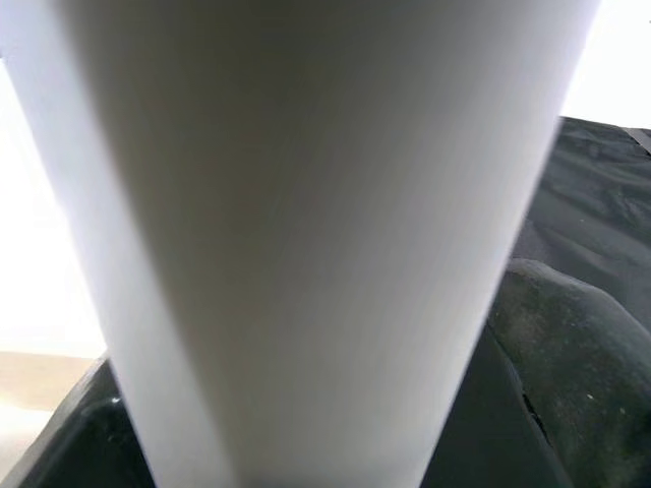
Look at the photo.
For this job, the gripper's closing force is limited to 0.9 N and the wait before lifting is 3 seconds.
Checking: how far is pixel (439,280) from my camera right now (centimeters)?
Roughly 5.9 cm.

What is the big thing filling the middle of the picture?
A smooth, pale grey tapering object

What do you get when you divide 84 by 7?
12

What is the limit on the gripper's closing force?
The closing force is limited to 0.9 N.

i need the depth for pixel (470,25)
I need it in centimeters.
Roughly 5.3 cm.

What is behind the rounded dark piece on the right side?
A wrinkled black sheet-like surface

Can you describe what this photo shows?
A blurry, pale grey tapering object fills most of the close-up view, with dark gripper-like parts at the lower edges, a wrinkled black surface on the right and a very bright area on the left.

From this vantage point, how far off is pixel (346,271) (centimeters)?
Roughly 5.0 cm.

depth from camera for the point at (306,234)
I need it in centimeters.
Roughly 4.8 cm.

